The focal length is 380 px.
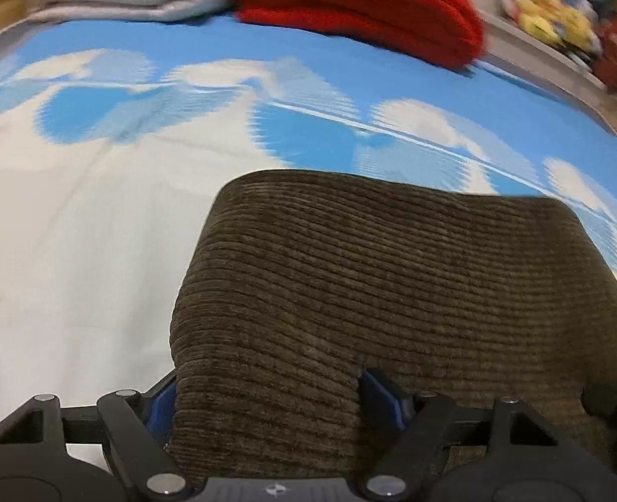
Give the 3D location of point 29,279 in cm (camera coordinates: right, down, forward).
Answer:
(-20.0, 1.7, 21.2)

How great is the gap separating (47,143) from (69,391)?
0.946 ft

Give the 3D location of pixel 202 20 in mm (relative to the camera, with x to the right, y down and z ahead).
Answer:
(-220, -516, 684)

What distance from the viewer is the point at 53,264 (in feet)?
0.74

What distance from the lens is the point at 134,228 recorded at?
0.860 feet

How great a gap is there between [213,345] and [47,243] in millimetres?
214

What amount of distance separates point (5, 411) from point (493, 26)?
5.002 feet

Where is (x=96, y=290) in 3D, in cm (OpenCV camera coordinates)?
(-14.3, 2.5, 22.0)

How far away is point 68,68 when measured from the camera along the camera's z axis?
0.46 meters

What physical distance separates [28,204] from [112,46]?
0.45 metres

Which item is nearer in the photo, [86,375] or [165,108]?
[86,375]

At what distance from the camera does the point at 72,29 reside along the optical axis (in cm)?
60.7

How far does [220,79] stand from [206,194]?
0.25 metres

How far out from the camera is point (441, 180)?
1.319ft

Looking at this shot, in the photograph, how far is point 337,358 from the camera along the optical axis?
12.8 centimetres

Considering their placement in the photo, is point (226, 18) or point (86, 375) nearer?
point (86, 375)

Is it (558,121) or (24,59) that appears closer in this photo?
(24,59)

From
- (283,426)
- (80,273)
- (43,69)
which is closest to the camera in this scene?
(283,426)

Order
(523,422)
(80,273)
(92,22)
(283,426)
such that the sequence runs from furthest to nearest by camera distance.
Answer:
(92,22), (80,273), (283,426), (523,422)

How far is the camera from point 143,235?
259 mm

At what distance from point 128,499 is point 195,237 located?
0.23 meters

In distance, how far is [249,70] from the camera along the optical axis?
49.9cm

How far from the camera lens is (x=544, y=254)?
198mm
